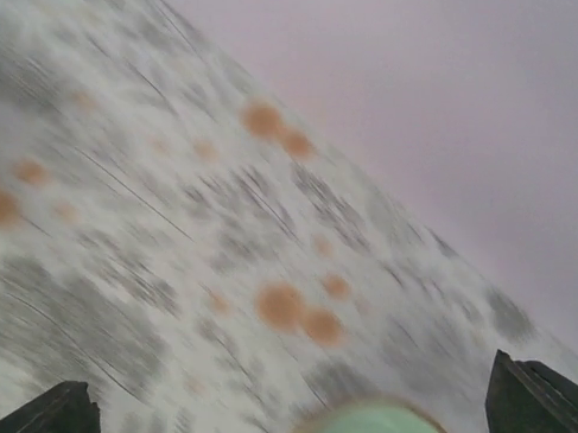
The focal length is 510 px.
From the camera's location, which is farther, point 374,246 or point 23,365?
point 374,246

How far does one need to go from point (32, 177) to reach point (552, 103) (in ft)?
1.278

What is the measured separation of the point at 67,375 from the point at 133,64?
0.282 m

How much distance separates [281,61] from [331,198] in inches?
5.30

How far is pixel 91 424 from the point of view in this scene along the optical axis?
9.2 centimetres

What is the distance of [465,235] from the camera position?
475mm

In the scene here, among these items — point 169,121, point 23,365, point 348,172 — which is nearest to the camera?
point 23,365

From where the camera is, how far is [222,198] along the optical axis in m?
0.451

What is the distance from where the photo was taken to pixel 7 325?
368 mm

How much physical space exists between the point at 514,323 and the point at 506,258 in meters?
0.070

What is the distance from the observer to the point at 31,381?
0.358 metres

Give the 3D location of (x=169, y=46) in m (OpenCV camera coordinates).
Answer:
(-0.117, -0.165, 0.496)

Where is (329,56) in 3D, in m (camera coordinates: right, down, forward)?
(0.033, -0.133, 0.426)

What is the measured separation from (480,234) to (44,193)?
37.6 centimetres

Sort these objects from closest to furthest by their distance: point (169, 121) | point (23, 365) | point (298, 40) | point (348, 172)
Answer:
point (23, 365) < point (298, 40) < point (169, 121) < point (348, 172)

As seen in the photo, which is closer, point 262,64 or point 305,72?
point 305,72

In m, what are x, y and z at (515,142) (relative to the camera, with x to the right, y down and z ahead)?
(0.161, -0.052, 0.366)

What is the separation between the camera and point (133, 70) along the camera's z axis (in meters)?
0.475

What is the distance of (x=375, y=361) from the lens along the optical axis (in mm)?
432

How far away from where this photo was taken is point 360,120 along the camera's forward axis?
1.500ft

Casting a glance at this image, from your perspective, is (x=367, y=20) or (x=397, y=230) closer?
(x=367, y=20)

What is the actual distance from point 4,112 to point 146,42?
146 mm

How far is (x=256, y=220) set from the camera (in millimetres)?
452
